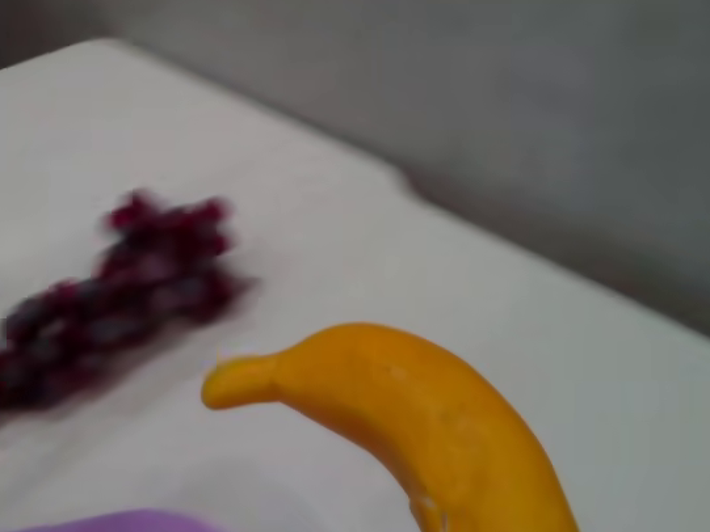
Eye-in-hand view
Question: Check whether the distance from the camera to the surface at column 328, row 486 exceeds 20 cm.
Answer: Yes

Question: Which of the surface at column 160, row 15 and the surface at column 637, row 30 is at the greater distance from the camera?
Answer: The surface at column 160, row 15

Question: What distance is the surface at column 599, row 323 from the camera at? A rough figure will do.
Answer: 51 cm

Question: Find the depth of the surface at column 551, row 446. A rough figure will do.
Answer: 43 cm

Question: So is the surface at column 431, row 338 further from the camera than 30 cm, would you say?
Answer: Yes

